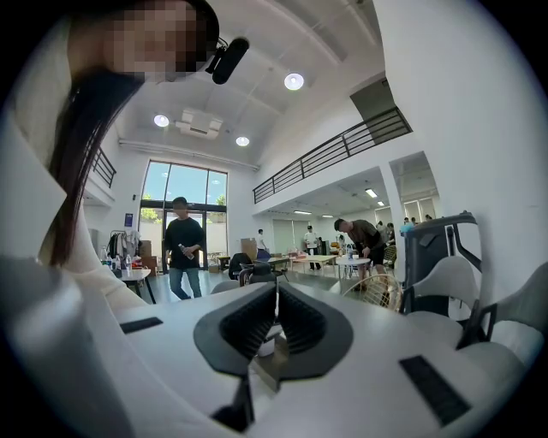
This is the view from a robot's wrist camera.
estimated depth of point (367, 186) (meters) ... 3.52
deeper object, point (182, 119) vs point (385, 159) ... point (182, 119)
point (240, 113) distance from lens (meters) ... 3.87
